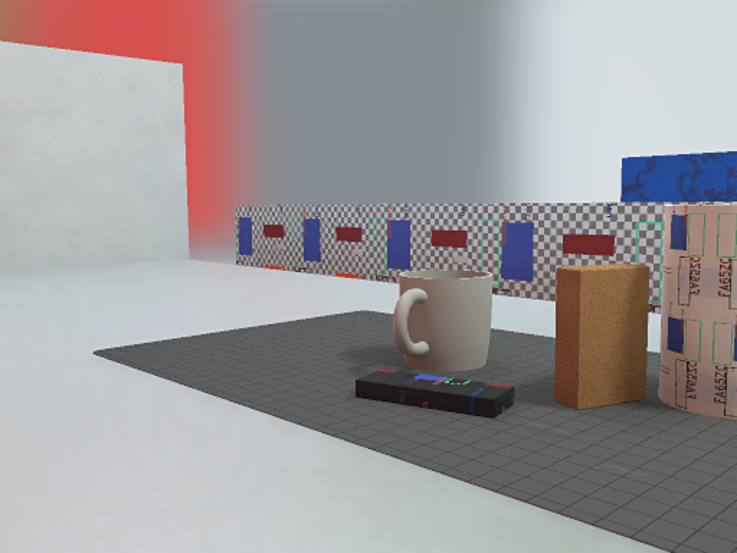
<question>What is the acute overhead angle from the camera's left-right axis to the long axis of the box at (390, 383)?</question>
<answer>31°</answer>
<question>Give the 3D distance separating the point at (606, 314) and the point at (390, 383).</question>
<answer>14 cm</answer>
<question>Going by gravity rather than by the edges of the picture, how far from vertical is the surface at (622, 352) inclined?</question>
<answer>0°</answer>
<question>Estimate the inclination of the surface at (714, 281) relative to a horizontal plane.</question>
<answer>90°</answer>
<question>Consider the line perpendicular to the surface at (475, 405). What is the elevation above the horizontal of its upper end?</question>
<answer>0°</answer>
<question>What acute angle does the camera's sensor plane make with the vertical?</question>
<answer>6°</answer>
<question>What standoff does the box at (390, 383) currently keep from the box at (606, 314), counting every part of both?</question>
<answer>3 cm</answer>
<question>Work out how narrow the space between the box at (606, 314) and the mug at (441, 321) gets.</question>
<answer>9 cm</answer>
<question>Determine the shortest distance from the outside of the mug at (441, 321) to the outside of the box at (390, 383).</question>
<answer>3 cm</answer>
